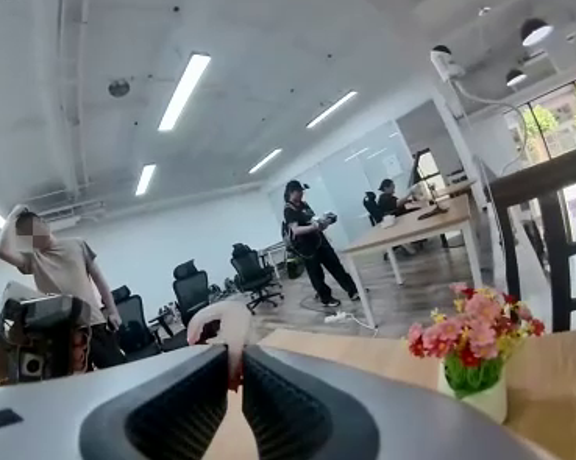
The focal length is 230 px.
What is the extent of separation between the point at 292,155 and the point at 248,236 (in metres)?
2.595

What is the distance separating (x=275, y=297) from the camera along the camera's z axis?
4.192m

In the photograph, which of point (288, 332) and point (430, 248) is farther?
point (430, 248)

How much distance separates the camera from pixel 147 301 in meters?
4.450

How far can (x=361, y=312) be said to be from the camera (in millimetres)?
2428

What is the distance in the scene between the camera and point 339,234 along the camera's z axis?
19.911 ft

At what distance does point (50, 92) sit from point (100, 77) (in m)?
0.656

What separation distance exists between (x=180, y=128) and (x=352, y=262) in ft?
13.079

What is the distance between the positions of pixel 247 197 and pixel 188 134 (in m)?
2.667

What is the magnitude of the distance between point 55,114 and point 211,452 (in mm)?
3520

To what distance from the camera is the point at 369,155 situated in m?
5.227

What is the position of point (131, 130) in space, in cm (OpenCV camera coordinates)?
(-258.4, -175.1, 328.4)

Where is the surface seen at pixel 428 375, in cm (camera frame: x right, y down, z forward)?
(28.0, 27.1, 39.5)

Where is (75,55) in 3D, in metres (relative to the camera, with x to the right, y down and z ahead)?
(-1.997, -1.804, 1.431)

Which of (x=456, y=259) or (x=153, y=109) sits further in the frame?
(x=153, y=109)

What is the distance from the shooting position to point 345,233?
5961 millimetres

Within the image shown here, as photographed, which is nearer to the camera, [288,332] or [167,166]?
[288,332]

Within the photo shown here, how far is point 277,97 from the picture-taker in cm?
465.1

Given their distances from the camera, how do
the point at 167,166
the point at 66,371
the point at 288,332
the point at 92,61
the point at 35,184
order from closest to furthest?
the point at 66,371 → the point at 288,332 → the point at 92,61 → the point at 35,184 → the point at 167,166

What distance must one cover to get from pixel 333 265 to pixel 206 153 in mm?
4477

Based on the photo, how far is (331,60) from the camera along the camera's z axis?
13.330ft

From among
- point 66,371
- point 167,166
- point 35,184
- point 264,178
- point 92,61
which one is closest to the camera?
point 66,371

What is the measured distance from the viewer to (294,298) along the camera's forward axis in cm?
375.2
